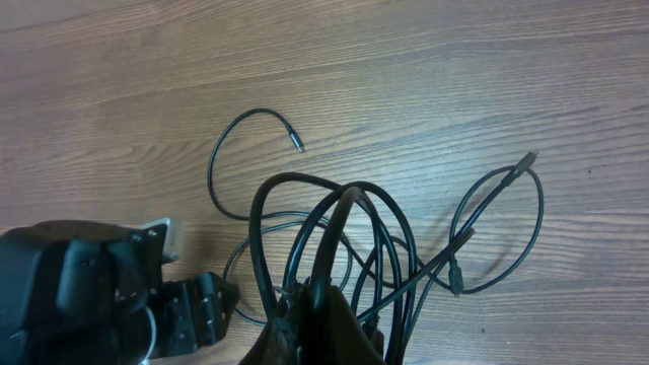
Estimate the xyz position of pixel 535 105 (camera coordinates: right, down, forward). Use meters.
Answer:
(0.255, -0.089, 0.388)

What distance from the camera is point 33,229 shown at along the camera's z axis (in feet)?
0.705

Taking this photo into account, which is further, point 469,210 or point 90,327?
point 469,210

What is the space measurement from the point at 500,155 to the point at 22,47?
0.839 metres

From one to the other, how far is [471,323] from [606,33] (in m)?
0.372

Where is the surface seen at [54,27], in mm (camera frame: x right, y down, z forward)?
(-496, -284, 604)

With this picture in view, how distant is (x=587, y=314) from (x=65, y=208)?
2.403ft

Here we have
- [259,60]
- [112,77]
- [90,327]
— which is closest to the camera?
[90,327]

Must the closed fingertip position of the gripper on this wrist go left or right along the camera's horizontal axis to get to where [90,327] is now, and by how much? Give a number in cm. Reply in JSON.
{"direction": "left", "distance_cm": 16.3}

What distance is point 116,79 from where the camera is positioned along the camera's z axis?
1.802 feet

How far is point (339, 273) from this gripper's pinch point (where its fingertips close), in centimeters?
32.9

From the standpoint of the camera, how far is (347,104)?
0.444 meters

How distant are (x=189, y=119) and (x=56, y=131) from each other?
0.265m

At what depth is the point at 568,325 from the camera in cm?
34.8

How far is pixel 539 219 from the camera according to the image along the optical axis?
367mm

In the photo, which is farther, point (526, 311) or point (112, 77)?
point (112, 77)

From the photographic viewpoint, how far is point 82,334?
0.228 m

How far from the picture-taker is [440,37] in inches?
16.84

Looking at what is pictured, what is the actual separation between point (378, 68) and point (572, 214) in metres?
0.287

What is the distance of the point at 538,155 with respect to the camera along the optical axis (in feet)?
1.242

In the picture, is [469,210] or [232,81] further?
[232,81]

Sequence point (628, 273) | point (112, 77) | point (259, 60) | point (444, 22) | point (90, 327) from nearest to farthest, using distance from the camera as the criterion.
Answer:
point (90, 327), point (628, 273), point (444, 22), point (259, 60), point (112, 77)

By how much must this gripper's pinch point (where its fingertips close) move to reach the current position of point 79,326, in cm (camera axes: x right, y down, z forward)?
(-16.3, 6.4, 12.5)

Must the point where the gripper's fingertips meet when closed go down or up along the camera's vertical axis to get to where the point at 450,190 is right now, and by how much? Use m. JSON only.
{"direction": "up", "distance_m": 0.024}

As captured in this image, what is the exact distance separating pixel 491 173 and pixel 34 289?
426mm

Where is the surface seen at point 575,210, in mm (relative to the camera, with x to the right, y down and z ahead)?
(282, 33, 362)

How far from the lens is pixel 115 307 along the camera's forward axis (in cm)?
24.7
